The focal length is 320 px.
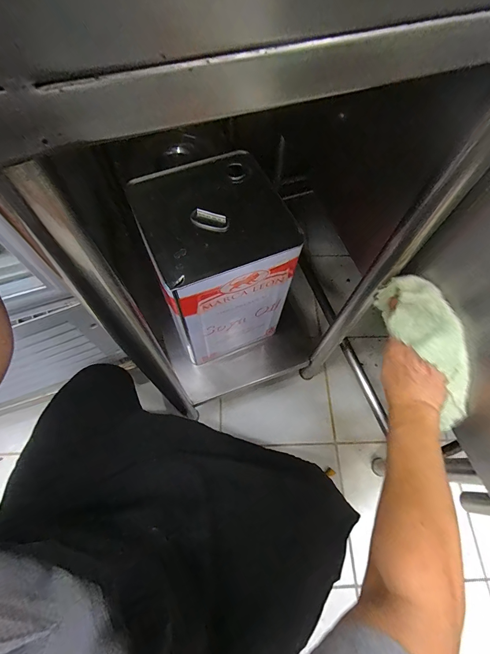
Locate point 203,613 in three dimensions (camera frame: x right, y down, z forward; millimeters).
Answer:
(-49, 337, 379)

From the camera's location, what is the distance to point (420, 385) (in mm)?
422

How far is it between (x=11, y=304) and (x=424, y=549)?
0.556 m

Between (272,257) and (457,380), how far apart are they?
30.0 centimetres

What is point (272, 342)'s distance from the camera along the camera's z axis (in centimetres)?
82.8

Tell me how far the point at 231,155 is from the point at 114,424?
0.538 m

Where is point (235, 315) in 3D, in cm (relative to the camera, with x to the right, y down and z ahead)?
(-1.8, -2.2, 62.0)

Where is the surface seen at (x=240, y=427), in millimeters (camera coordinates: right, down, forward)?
(-13, 275, 878)

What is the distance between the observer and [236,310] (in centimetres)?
60.1

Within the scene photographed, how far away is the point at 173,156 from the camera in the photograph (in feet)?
2.486

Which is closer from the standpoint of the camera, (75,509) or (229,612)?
(229,612)

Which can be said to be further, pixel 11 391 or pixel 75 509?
pixel 11 391

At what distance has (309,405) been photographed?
0.883m

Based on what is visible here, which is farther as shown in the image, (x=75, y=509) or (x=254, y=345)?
(x=254, y=345)

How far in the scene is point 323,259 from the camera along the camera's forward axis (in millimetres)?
1135

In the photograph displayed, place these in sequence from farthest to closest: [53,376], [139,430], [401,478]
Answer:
[53,376] → [139,430] → [401,478]

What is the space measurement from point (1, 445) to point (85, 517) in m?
0.539

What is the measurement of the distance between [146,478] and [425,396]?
42.3 centimetres

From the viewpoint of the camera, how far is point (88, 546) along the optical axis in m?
0.403

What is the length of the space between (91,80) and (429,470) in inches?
16.92

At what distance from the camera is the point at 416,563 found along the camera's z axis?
0.277 m

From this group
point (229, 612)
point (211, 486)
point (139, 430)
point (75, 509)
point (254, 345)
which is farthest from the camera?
point (254, 345)

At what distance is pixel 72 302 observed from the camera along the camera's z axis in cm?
49.2
